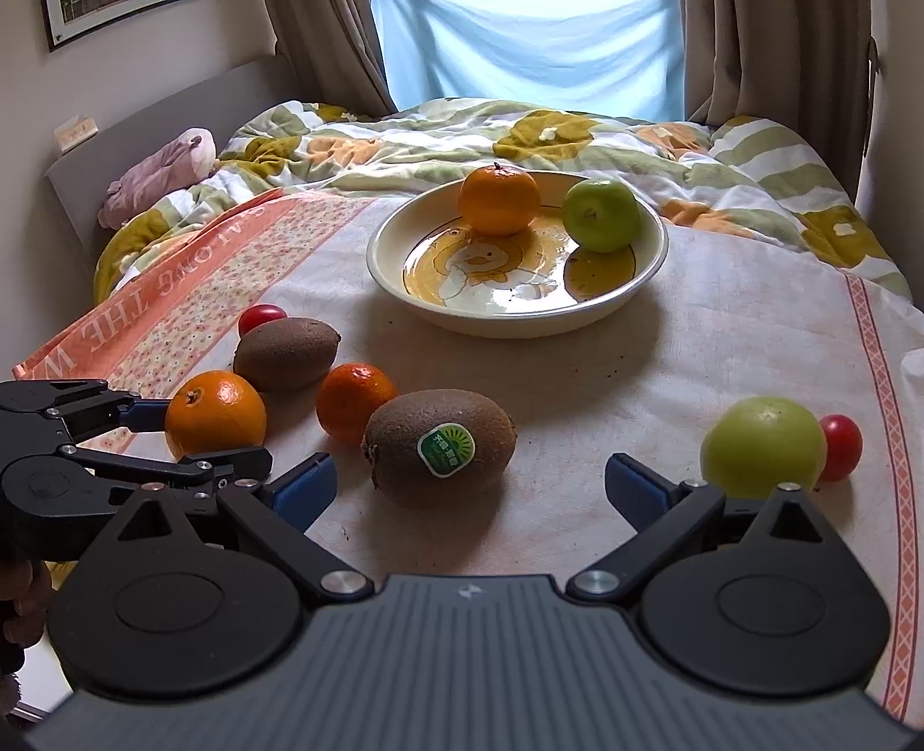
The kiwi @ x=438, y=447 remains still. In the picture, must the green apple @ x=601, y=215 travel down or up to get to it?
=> Down
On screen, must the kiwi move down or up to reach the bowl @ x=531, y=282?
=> Up
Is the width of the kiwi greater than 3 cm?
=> Yes
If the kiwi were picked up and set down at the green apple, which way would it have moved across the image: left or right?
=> Right
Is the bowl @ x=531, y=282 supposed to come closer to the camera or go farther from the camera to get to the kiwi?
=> Closer
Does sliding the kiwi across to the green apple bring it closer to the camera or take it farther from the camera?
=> Farther
